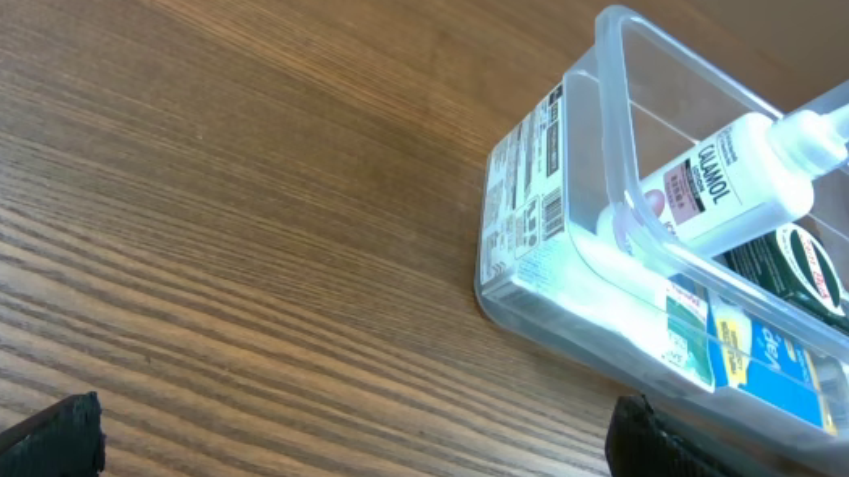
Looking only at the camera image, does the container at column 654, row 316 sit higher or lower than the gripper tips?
In the camera image, the container at column 654, row 316 appears higher than the gripper tips.
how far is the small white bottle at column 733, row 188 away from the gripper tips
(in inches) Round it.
About 9 inches straight-line.
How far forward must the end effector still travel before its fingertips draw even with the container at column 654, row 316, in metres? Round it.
That'd be 0.13 metres.
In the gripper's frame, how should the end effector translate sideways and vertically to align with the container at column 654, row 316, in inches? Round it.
Go 5 inches to the right and 3 inches down.
